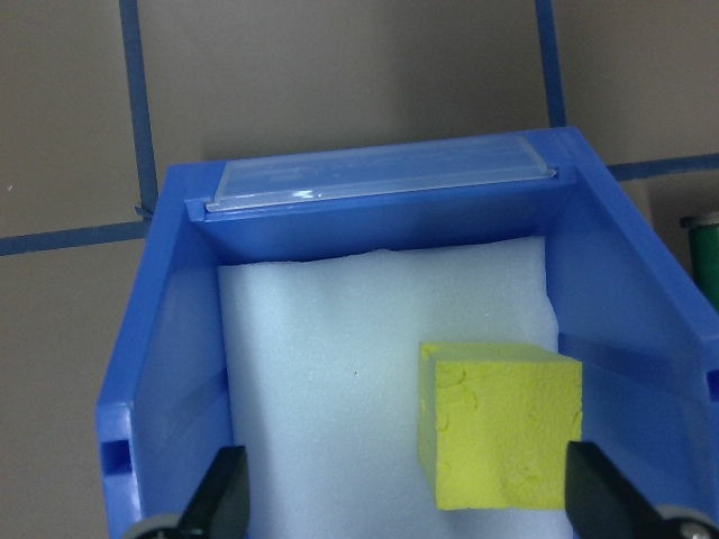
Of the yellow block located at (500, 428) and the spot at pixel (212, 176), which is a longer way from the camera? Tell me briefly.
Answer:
The spot at pixel (212, 176) lies farther out.
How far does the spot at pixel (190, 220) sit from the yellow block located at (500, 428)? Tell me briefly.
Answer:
Around 15.8 centimeters, point to point.
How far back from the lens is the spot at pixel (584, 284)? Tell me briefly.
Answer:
Around 23.4 centimeters.
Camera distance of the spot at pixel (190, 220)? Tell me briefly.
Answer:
23.0 centimeters from the camera.
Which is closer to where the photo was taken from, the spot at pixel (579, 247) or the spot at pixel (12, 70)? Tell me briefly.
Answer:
It looks like the spot at pixel (579, 247) is nearer.
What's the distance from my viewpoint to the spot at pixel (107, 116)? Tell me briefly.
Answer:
I'd estimate 29.6 centimeters.
